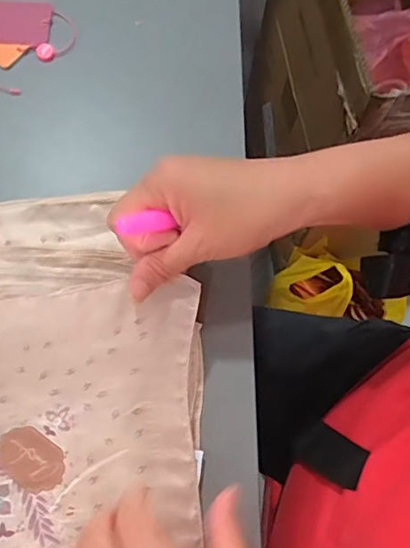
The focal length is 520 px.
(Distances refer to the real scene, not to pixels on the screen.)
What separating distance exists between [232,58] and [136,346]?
10.57 inches

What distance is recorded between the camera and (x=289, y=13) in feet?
2.661

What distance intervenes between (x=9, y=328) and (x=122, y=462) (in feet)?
0.382

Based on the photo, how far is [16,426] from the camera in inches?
12.85

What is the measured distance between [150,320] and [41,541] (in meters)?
0.154

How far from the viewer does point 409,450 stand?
12.07 inches

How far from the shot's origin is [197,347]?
370 mm

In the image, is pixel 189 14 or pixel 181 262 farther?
pixel 189 14

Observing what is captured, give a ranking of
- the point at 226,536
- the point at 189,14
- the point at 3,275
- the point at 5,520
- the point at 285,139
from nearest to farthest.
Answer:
the point at 226,536 < the point at 5,520 < the point at 3,275 < the point at 189,14 < the point at 285,139

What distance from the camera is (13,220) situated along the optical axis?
0.395 m

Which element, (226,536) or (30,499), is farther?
(30,499)

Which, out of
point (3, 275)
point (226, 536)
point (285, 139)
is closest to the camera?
point (226, 536)

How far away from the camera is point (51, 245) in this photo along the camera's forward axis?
394mm

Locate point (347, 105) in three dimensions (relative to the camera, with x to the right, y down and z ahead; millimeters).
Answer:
(169, -200, 647)

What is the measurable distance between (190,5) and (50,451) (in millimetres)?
381

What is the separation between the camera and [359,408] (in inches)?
15.82

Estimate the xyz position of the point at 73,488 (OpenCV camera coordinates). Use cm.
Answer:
(-8.4, 13.8, 31.9)

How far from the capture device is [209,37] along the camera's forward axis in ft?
1.513

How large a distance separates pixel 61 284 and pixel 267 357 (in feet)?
0.698

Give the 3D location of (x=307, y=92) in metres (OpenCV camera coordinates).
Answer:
(0.147, -0.262, 0.783)

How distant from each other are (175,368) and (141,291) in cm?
5.8

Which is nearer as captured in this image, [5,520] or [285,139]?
[5,520]

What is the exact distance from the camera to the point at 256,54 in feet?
3.275
